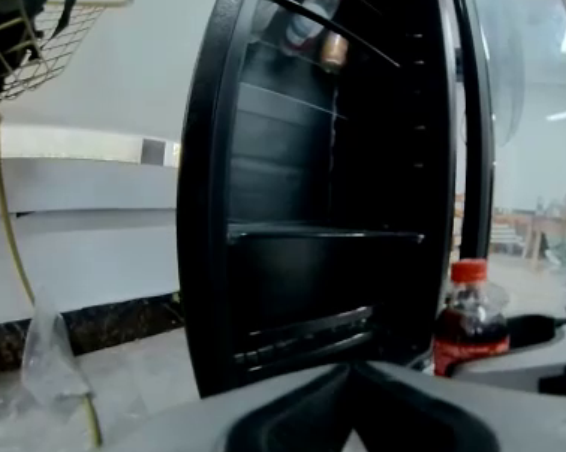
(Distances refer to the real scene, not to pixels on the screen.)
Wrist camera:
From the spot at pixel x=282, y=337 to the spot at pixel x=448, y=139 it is 0.379 m.
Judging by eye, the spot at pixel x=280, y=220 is 0.531 m from the camera.
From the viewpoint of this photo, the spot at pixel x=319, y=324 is 0.267 m away.
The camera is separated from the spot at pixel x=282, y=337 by 0.247 m.
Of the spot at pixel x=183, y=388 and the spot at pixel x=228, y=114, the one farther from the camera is the spot at pixel x=183, y=388.
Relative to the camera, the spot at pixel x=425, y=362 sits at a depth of 0.309 m.
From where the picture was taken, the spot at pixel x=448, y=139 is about 0.288 m away.
